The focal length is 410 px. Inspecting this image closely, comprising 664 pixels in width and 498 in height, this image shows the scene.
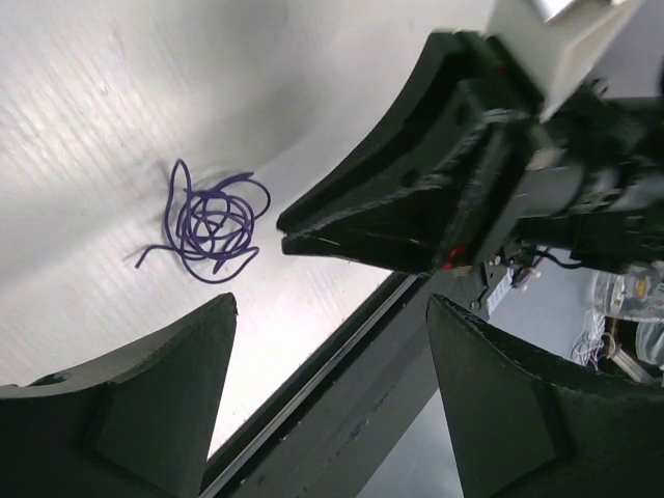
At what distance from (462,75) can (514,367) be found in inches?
5.20

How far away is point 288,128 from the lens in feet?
0.81

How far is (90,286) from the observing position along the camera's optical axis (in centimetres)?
19.2

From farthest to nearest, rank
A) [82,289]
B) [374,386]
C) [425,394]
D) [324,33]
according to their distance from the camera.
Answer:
1. [425,394]
2. [374,386]
3. [324,33]
4. [82,289]

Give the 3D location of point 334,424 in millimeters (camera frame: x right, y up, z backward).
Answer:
(0, -139, -334)

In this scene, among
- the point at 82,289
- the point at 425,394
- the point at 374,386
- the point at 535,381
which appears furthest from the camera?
the point at 425,394

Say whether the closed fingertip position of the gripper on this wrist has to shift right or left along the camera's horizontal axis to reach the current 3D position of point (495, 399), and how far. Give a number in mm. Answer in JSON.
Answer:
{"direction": "right", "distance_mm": 36}

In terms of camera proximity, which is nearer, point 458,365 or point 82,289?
point 458,365

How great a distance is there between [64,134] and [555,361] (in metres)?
0.20

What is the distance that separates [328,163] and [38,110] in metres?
0.16

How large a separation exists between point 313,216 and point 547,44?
0.390 feet

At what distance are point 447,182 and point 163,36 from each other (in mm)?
148

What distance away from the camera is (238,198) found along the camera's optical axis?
234 mm

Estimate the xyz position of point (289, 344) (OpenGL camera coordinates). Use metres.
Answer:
(-0.031, -0.063, -0.287)

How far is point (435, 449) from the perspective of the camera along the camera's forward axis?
1.534 feet

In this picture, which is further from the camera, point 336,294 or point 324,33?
point 336,294

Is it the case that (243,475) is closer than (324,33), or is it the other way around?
(324,33)

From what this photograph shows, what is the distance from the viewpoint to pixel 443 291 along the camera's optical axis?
40.6 cm

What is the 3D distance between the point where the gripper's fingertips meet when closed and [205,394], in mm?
54

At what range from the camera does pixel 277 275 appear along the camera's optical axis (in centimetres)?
26.7

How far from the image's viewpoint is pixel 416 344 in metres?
0.39

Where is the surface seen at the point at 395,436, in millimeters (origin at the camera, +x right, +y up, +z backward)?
(60, -178, -399)

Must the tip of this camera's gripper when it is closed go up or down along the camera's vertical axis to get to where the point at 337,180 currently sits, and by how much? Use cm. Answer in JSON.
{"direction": "up", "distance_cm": 5.4}

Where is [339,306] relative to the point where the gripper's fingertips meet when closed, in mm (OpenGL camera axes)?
(6, -22, -164)

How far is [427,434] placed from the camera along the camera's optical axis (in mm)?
445

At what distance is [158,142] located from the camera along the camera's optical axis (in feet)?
0.65

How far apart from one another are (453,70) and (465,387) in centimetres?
12.7
